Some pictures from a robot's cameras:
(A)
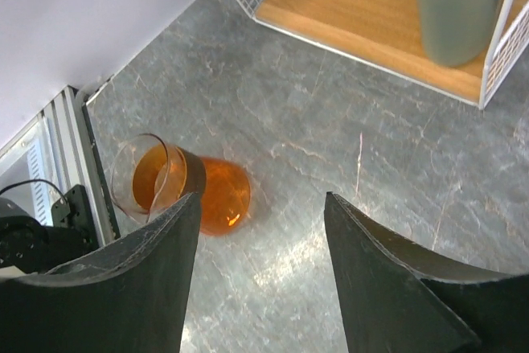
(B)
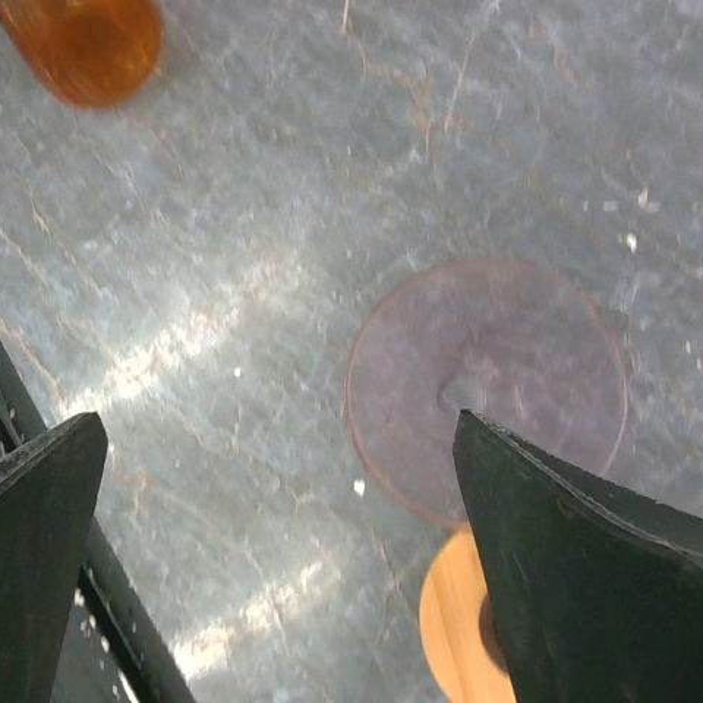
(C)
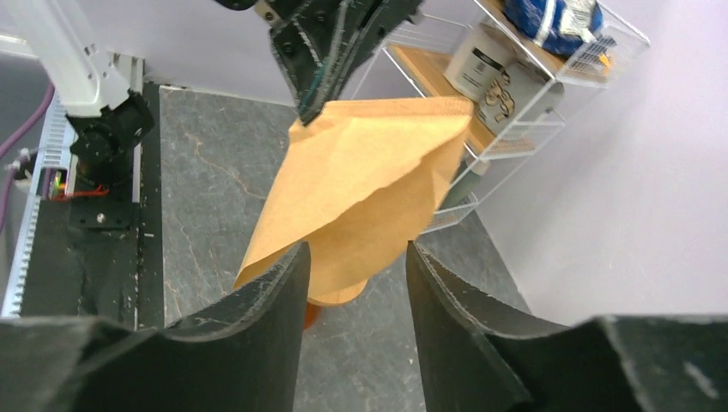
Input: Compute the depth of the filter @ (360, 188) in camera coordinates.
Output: 16.0 centimetres.
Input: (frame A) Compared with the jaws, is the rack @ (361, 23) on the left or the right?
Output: Right.
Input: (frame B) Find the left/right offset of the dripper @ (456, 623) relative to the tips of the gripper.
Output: 9.0 centimetres right.
